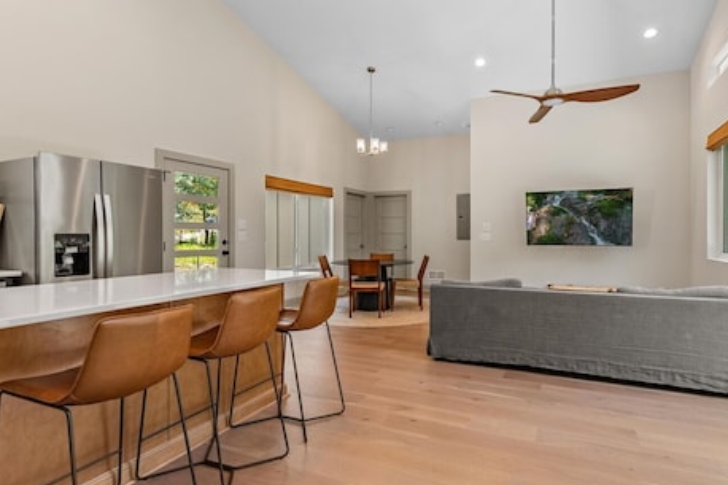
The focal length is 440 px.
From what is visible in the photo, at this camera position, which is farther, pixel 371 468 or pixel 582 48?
pixel 582 48

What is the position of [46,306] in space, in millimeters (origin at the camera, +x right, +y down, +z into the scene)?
(-1062, 215, 1623)

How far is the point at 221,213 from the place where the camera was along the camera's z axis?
5781mm

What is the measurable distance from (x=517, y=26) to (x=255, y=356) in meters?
4.61

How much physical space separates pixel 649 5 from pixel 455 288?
12.3ft

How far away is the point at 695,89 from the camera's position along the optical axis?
5.15 metres

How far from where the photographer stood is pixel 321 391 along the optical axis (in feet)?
10.4

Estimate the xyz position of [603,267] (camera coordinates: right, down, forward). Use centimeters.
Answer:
(344, 36, 605)

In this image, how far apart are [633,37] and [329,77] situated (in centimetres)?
412

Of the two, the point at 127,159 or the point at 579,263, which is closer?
the point at 127,159

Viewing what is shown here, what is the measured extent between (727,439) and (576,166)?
15.4 ft

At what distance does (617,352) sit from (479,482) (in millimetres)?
1840

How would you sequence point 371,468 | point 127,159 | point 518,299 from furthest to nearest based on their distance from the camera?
1. point 127,159
2. point 518,299
3. point 371,468

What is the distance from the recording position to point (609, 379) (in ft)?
10.6

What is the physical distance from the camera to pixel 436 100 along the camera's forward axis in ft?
23.0

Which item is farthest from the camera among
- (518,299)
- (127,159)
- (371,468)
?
(127,159)

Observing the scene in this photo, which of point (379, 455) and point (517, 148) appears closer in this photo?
point (379, 455)

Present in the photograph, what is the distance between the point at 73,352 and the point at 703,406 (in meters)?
3.49

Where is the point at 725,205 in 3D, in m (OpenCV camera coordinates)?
(4.03, -0.41, 4.56)

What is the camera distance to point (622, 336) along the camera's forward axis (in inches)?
123

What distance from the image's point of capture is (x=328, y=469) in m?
2.13

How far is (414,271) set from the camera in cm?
899

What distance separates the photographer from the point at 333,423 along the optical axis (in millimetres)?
2638
